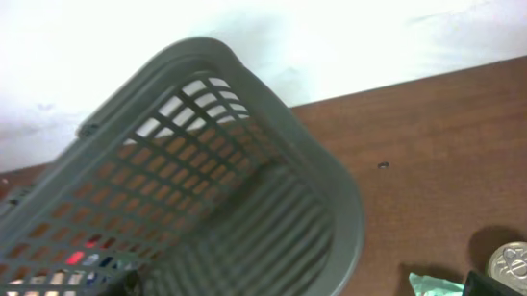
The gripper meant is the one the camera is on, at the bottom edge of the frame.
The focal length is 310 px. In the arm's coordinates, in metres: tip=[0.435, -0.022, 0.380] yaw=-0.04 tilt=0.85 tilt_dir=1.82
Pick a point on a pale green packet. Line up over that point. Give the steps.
Pale green packet: pixel (437, 291)
Where the gripper would land: (392, 292)
Error right in the image: about 0.057 m
Error up in the image: about 0.000 m
Image right, in the arm's axes = (cos(yaw), sin(yaw)) = (cos(-0.04), sin(-0.04)) = (0.999, -0.040)
Image up, in the arm's axes = (-sin(yaw), cos(yaw)) = (0.040, 0.999)
Move = error right * image right + error up * image up = 0.057 * (0.999, -0.040) + 0.000 * (0.040, 0.999) = (0.057, -0.002) m
New position = tip + move = (0.435, -0.022) + (0.057, -0.002) = (0.492, -0.024) m
Distance to move = sqrt(0.057^2 + (-0.002)^2) = 0.057 m
Lined up to begin with (within 0.02 m)? 0.057 >= 0.02, so no
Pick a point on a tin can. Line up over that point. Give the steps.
Tin can: pixel (522, 265)
Where the gripper would land: (392, 292)
Error right in the image: about 0.157 m
Error up in the image: about 0.029 m
Image right, in the arm's axes = (cos(yaw), sin(yaw)) = (cos(-0.04), sin(-0.04)) = (0.999, -0.040)
Image up, in the arm's axes = (-sin(yaw), cos(yaw)) = (0.040, 0.999)
Move = error right * image right + error up * image up = 0.157 * (0.999, -0.040) + 0.029 * (0.040, 0.999) = (0.158, 0.023) m
New position = tip + move = (0.435, -0.022) + (0.158, 0.023) = (0.593, 0.001) m
Distance to move = sqrt(0.158^2 + 0.023^2) = 0.160 m
Lined up to begin with (within 0.02 m)? 0.160 >= 0.02, so no
